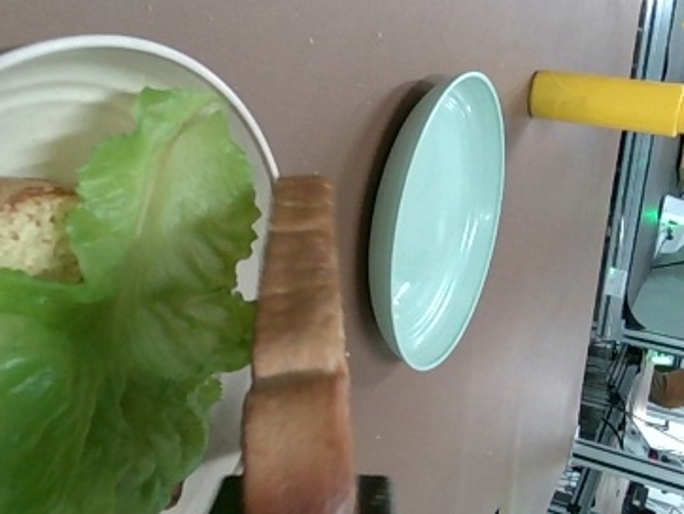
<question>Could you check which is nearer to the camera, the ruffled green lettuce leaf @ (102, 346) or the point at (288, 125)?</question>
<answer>ruffled green lettuce leaf @ (102, 346)</answer>
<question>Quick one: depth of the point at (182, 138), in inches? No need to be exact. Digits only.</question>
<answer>9</answer>
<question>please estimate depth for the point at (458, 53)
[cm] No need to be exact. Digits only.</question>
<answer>51</answer>
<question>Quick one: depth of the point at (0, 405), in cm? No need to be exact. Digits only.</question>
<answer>19</answer>
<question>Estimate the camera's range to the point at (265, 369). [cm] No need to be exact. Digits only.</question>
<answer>14</answer>
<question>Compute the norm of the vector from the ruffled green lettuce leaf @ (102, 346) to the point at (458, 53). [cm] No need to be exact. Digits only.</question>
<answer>38</answer>
